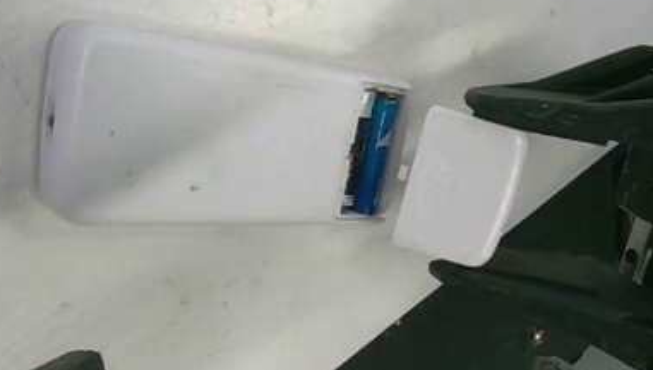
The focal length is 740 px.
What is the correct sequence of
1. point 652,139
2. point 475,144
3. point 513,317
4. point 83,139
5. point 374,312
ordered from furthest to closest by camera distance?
point 513,317 > point 374,312 > point 475,144 > point 652,139 > point 83,139

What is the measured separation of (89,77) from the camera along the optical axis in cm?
19.3

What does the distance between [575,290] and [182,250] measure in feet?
0.43

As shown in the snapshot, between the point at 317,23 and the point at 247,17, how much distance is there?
0.03 metres

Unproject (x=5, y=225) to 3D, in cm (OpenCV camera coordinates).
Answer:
(-8.8, 1.1, 20.5)

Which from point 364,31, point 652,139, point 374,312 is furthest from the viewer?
point 374,312

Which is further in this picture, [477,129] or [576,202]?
[576,202]

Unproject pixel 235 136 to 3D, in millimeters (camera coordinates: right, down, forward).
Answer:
(-27, -14, 227)

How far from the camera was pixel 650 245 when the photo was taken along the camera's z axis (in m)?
0.28

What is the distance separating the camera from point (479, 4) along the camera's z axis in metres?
0.31

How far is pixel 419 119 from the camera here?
305 millimetres

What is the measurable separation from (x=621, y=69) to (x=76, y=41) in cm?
17.7

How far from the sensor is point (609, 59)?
26.1cm

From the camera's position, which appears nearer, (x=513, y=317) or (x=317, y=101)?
(x=317, y=101)

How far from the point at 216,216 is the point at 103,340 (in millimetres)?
54

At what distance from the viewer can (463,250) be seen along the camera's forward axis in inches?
9.84

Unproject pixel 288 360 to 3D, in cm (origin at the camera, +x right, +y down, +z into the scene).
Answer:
(-1.5, 7.0, 29.0)

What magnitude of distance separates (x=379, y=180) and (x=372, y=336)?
0.08 m

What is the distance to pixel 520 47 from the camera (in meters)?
0.34

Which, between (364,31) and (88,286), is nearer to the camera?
(88,286)

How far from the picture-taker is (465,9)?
1.010 feet

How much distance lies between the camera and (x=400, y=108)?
0.911 ft

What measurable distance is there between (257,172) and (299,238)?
5.1cm
